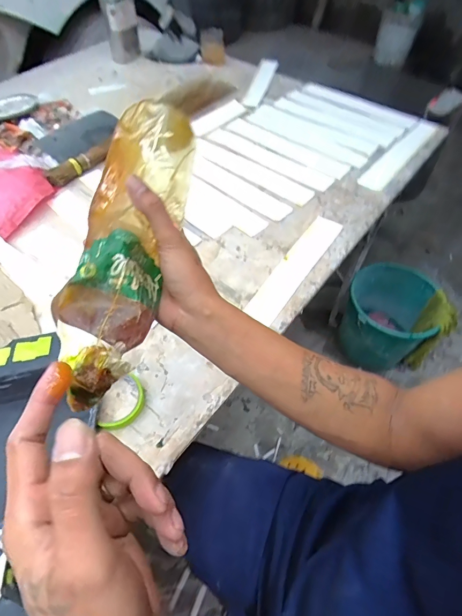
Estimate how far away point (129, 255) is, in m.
0.309
